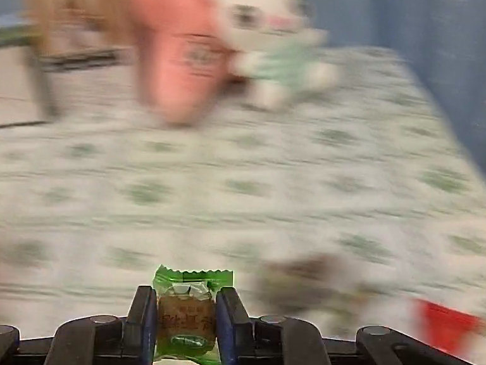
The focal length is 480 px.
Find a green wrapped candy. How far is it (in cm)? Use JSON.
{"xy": [190, 310], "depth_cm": 13.3}
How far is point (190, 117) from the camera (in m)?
0.576
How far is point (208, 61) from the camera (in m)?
0.600
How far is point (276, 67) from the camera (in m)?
0.561
